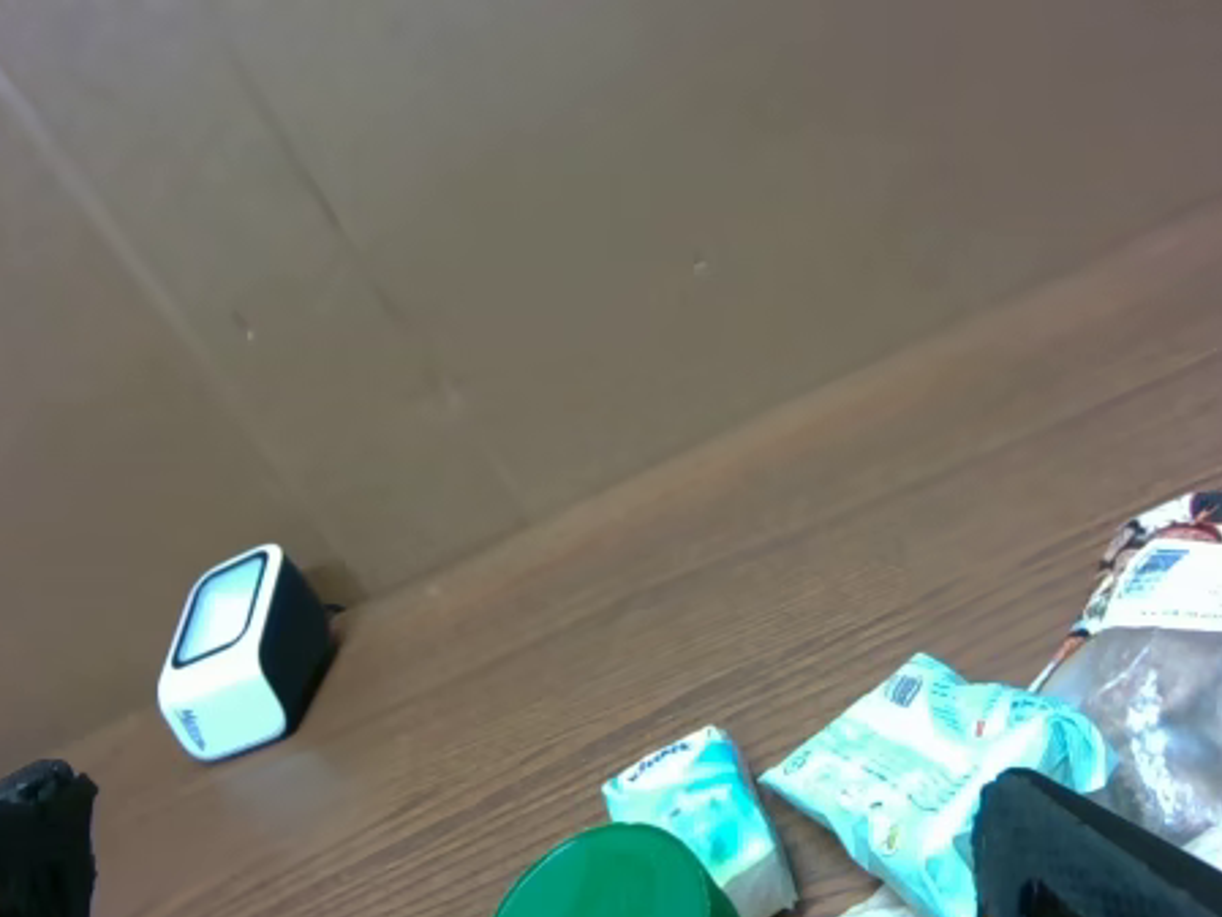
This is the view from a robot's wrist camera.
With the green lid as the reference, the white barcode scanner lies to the left in the picture.
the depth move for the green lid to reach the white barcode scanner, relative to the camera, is farther
